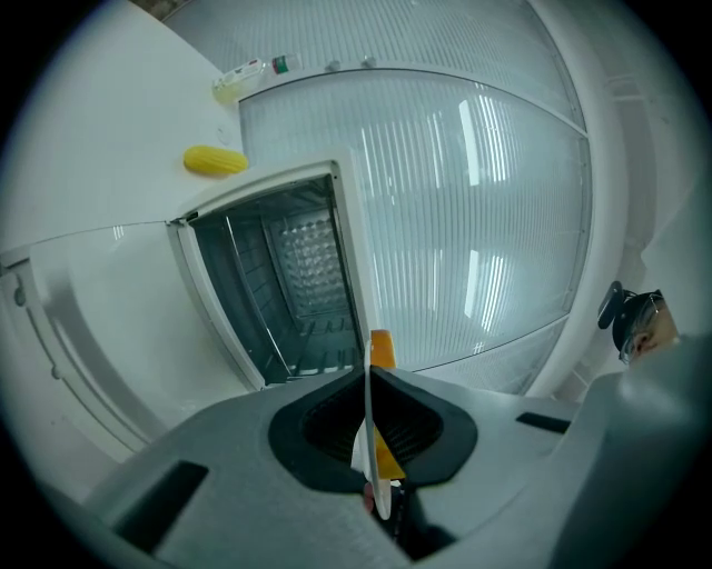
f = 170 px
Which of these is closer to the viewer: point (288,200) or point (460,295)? Point (288,200).
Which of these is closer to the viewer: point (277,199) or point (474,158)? Point (277,199).
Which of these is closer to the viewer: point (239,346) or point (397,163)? Point (239,346).
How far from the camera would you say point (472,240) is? 46.8 centimeters.
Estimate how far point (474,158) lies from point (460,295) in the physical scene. 44.5 centimeters.
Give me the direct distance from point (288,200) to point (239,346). 25.5 centimeters.
